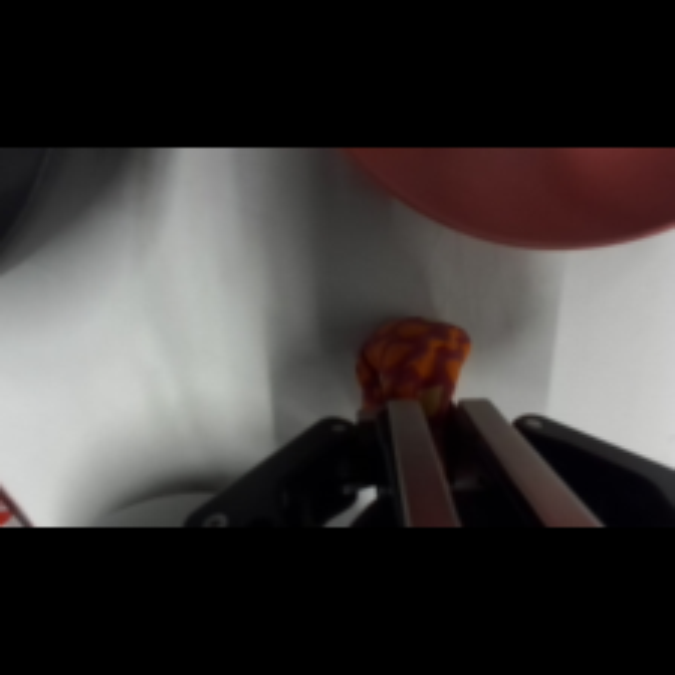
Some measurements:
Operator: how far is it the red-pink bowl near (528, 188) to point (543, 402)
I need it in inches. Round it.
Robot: About 4 inches.
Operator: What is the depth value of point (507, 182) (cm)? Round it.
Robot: Point (507, 182) sits about 14 centimeters away.
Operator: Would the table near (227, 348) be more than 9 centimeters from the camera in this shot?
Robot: yes
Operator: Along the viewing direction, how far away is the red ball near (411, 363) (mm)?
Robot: 131 millimeters or so.
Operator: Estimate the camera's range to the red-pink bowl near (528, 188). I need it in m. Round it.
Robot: I'd say 0.13 meters.
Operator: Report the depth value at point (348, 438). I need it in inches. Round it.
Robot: That's 4 inches.
